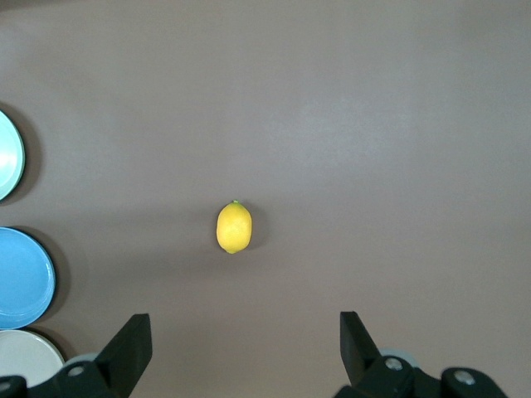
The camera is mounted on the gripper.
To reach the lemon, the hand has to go left.
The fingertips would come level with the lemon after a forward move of 36.4 cm.
